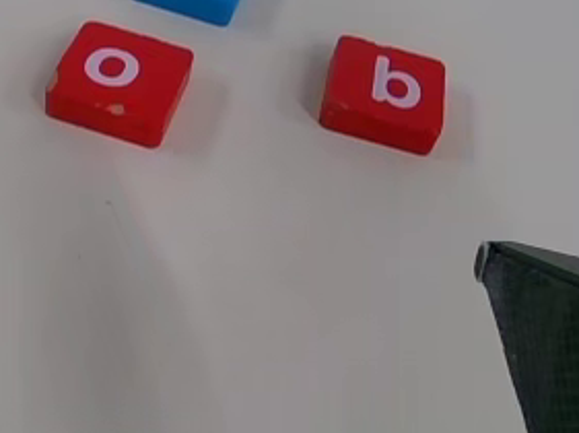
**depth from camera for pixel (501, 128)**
23.6 centimeters

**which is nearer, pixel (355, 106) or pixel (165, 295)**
pixel (165, 295)

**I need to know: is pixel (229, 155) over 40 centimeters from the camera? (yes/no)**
no

